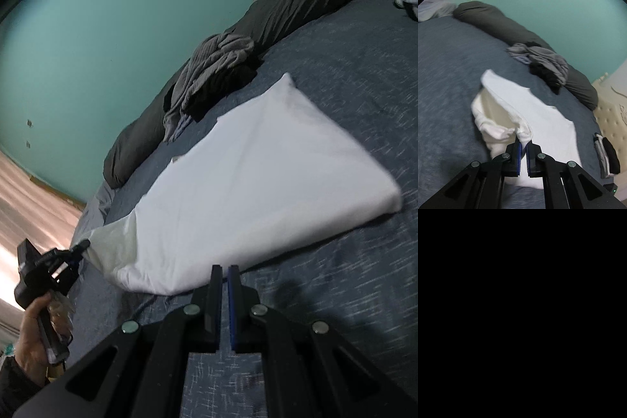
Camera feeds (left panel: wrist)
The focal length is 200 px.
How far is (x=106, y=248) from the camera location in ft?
1.091

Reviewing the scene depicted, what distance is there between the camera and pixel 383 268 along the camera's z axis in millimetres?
80

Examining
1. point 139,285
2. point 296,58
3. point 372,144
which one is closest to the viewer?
point 372,144

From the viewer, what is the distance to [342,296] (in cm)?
9.5

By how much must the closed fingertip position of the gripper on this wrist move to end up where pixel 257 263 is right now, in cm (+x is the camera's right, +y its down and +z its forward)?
(3.0, 0.3, 3.4)

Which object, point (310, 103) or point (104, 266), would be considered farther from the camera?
point (104, 266)

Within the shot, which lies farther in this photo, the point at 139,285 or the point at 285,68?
the point at 285,68

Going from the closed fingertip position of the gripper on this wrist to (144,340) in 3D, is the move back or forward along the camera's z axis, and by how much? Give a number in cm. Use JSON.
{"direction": "back", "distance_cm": 6.3}

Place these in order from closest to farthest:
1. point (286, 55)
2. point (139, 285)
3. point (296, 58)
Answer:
point (139, 285)
point (296, 58)
point (286, 55)

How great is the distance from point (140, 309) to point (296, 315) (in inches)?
10.45

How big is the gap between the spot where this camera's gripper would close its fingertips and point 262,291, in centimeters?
4.6

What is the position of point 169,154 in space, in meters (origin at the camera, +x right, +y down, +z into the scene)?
(-0.140, -0.191, 0.662)

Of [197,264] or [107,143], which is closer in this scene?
[197,264]

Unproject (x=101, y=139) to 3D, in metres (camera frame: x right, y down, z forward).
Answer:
(-0.862, -0.563, 1.343)

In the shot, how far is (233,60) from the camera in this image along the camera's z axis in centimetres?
49.3

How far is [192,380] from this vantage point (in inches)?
5.30

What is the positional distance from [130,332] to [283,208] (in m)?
0.131

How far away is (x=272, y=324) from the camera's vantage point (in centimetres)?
6.5

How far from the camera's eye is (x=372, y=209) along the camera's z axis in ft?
0.307

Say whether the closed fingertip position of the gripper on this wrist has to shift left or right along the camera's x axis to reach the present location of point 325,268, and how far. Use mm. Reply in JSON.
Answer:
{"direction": "right", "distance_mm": 70}

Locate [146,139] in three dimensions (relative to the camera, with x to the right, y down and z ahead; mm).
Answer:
(-319, -351, 926)

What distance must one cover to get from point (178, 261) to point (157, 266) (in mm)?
59

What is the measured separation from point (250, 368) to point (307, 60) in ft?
1.633

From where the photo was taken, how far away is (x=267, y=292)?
0.471ft

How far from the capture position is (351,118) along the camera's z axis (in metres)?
0.151

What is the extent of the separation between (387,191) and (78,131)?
5.932 ft

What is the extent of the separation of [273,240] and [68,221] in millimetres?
2222
